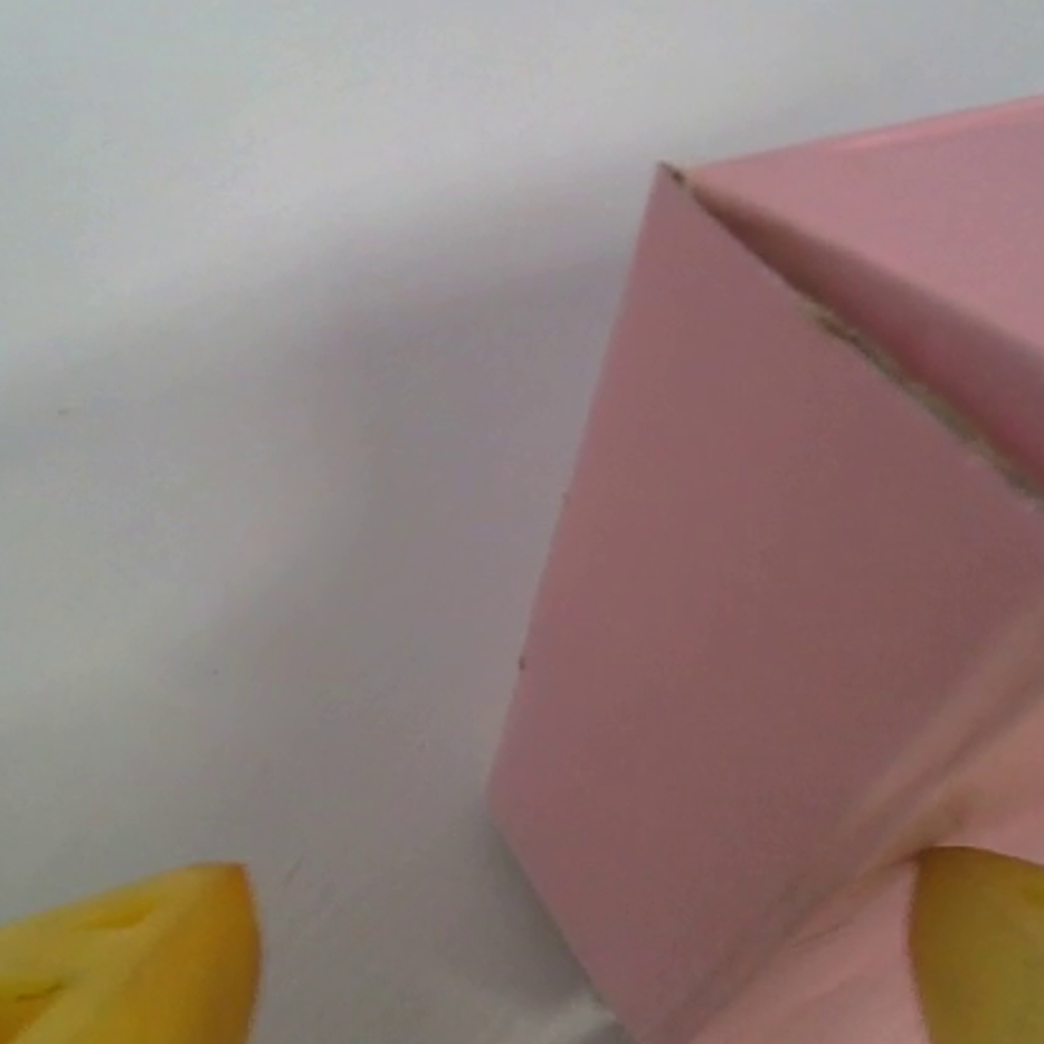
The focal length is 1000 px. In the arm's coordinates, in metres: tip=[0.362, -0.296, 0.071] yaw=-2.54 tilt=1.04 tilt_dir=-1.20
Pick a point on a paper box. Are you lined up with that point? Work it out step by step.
Paper box: at (905, 497)
Going straight down, the gripper lands at: (428, 981)
Offset right in the image ~ 0.004 m
Offset up in the image ~ 0.016 m
Image right, in the arm's axes = (cos(yaw), sin(yaw)) = (cos(-2.54), sin(-2.54)) = (-0.824, -0.566)
Image up, in the arm's axes = (-sin(yaw), cos(yaw)) = (0.566, -0.824)
Move = offset right * image right + offset up * image up = 0.004 * (-0.824, -0.566) + 0.016 * (0.566, -0.824) = (0.006, -0.015) m
Goal = tip + move = (0.362, -0.296) + (0.006, -0.015) = (0.368, -0.311) m
Distance to move = sqrt(0.006**2 + (-0.015)**2) = 0.016 m
Lined up (within 0.02 m)? 0.016 < 0.02, so yes
